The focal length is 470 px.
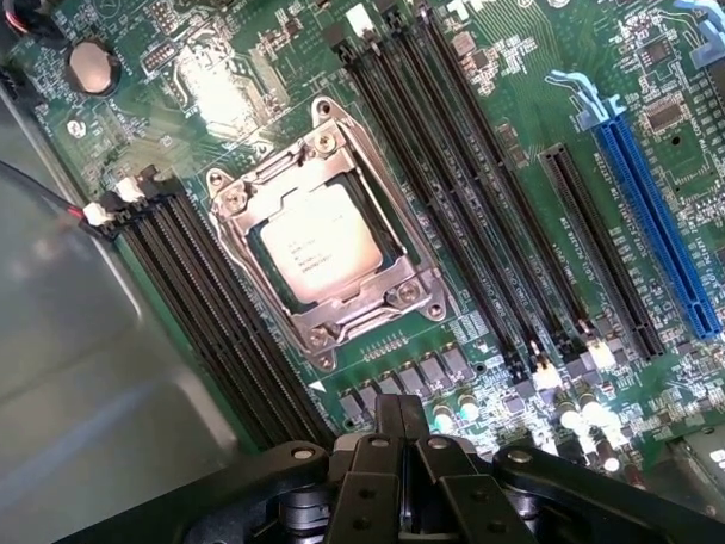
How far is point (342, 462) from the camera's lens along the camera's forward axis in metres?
0.110

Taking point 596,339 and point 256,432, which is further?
point 256,432

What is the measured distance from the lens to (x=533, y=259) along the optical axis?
0.187 meters

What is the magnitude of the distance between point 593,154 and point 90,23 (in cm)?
21.5

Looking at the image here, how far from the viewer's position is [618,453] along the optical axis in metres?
0.200

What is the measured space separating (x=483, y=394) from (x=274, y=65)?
164mm

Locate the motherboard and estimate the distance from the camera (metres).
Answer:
[518, 146], 0.180 metres

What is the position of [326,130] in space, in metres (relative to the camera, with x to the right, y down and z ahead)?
(-0.014, -0.056, 0.187)

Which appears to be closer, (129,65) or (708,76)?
(708,76)

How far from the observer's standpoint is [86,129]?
0.212 meters

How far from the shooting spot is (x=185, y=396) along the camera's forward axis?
8.84 inches

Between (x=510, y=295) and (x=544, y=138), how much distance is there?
62 millimetres

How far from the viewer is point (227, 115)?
0.652 feet

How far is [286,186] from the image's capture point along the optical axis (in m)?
0.194

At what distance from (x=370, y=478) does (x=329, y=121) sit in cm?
14.0

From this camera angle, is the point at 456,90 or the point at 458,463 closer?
the point at 458,463

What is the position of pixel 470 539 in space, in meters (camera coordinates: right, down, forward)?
(0.017, 0.041, 0.071)

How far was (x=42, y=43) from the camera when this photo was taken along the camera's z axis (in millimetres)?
196
